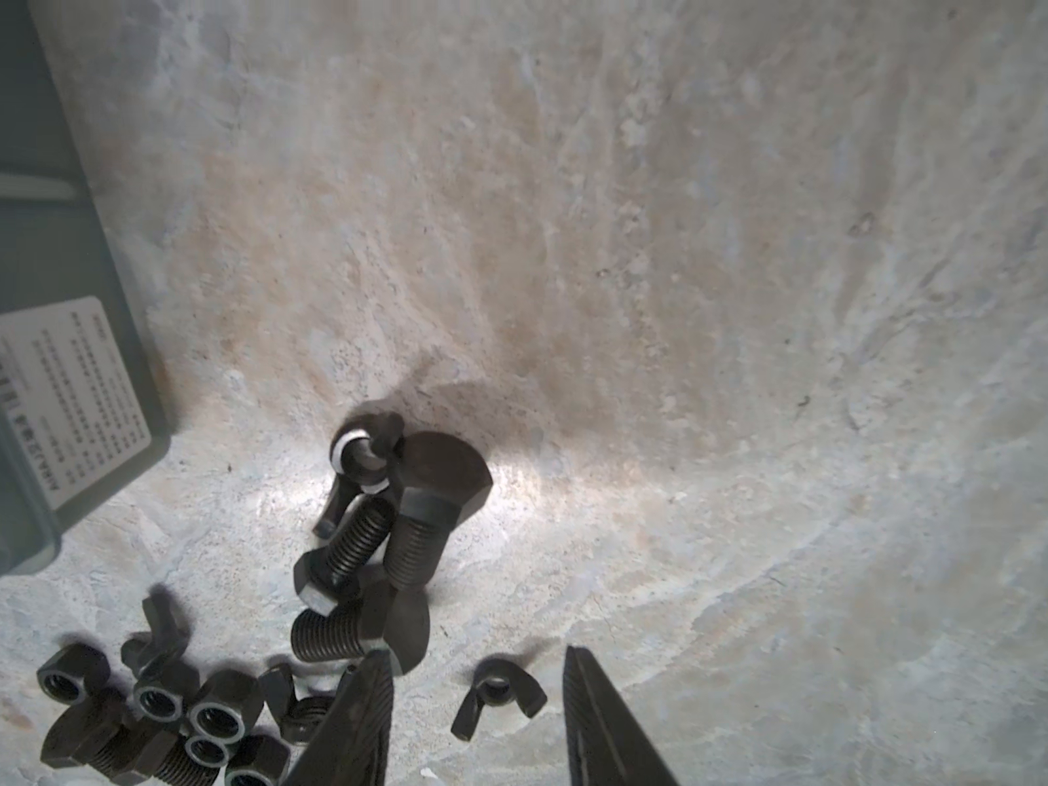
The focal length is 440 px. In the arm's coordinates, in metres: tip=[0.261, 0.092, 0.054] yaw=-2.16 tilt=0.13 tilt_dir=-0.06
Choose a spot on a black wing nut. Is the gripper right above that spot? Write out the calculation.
Black wing nut: at (496, 694)
Where the gripper would land: (493, 537)
Gap right in the image ≈ 0.003 m
Gap up in the image ≈ -0.060 m
Image right, in the arm's axes = (cos(yaw), sin(yaw)) = (cos(-2.16), sin(-2.16)) = (-0.556, -0.831)
Image up, in the arm's axes = (-sin(yaw), cos(yaw)) = (0.831, -0.556)
Move = gap right × image right + gap up × image up = 0.003 × (-0.556, -0.831) + (-0.060) × (0.831, -0.556) = (-0.052, 0.031) m
Target = tip + move = (0.261, 0.092) + (-0.052, 0.031) = (0.209, 0.123) m
Distance to move = √((-0.052)² + 0.031²) = 0.061 m
Lined up (within 0.02 m)? 0.061 ≥ 0.02, so no
